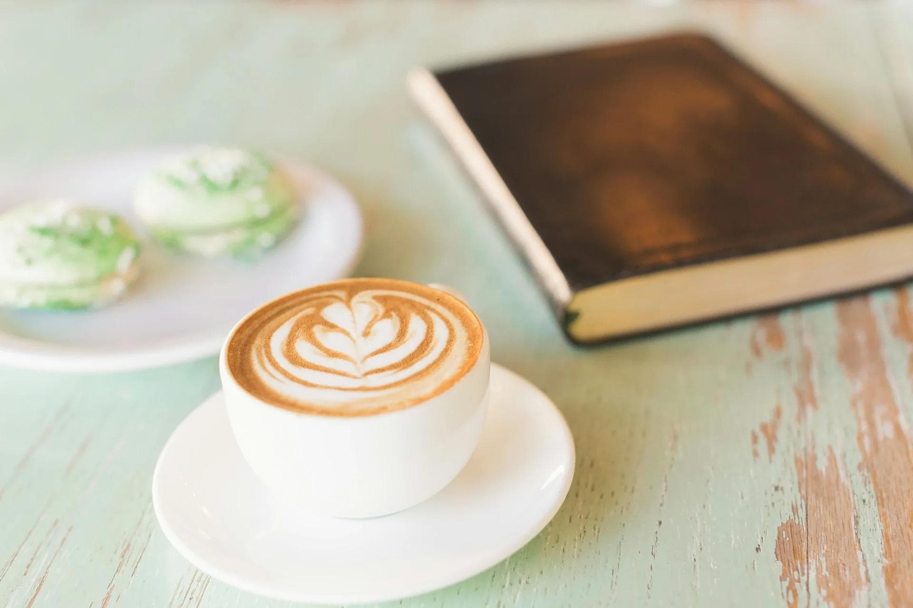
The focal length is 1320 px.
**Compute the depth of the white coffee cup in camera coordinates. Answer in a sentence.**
By my estimate, the white coffee cup is 17.2 inches from the camera.

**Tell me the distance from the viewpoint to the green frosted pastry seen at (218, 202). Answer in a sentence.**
The green frosted pastry seen at (218, 202) sits 24.0 inches from the camera.

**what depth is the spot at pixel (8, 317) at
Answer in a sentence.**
Seen from the camera, the spot at pixel (8, 317) lies at a depth of 22.4 inches.

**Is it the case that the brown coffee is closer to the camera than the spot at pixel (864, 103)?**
yes

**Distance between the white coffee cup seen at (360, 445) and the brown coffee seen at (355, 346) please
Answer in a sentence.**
From the white coffee cup seen at (360, 445) to the brown coffee seen at (355, 346) it is 1.6 inches.

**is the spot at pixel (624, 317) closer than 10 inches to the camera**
no

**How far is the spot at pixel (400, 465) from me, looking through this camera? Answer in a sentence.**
The depth at the spot at pixel (400, 465) is 17.5 inches.

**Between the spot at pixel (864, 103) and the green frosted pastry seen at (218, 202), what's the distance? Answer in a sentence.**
In the real scene, the spot at pixel (864, 103) and the green frosted pastry seen at (218, 202) are separated by 15.7 inches, point to point.

